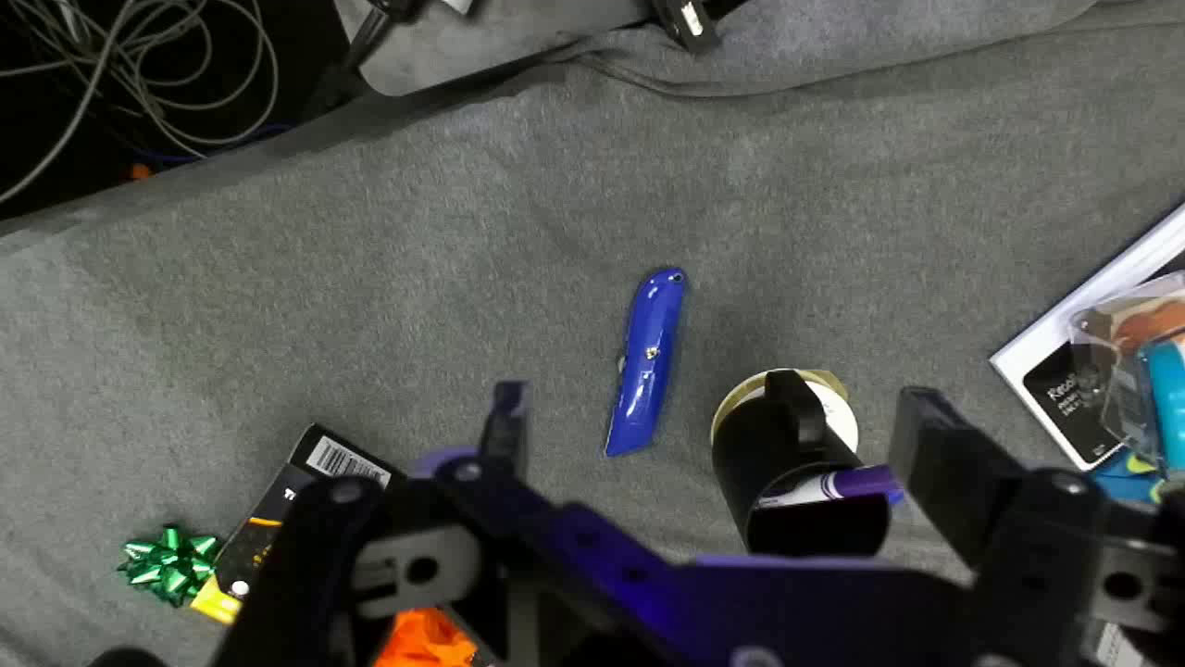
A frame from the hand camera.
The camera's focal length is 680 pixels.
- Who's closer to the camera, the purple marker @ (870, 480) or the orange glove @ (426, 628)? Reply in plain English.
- It's the purple marker.
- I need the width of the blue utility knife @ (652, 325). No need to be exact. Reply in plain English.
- Close to 3 cm.
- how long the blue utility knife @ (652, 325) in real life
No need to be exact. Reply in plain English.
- Approximately 13 cm.
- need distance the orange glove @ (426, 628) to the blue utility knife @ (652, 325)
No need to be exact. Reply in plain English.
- approx 23 cm
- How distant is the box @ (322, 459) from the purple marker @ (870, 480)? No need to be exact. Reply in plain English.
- About 33 cm apart.
